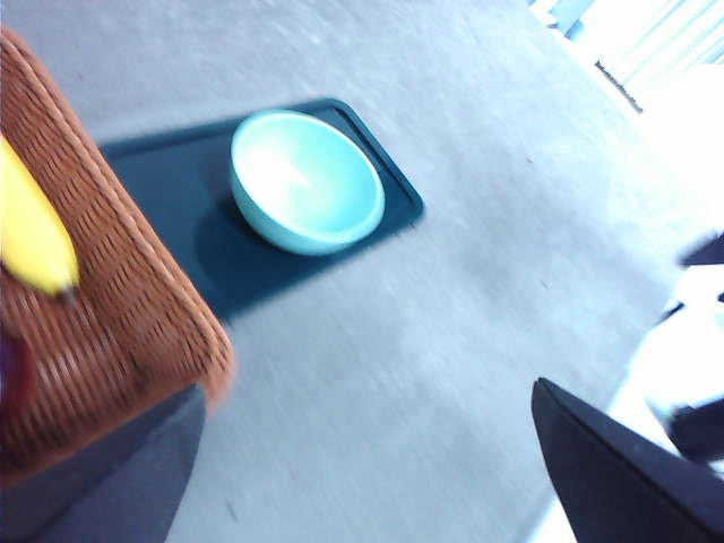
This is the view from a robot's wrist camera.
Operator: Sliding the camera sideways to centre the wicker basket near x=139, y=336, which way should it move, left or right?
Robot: left
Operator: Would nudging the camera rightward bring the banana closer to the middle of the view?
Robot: no
